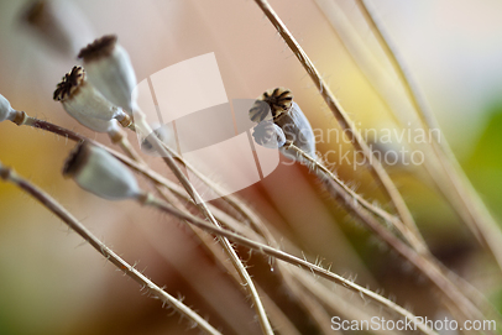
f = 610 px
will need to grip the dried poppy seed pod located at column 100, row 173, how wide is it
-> 0.8 cm.
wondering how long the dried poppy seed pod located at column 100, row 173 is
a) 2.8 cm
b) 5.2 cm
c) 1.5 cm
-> c)
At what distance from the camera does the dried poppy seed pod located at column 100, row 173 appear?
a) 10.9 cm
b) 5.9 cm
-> a)
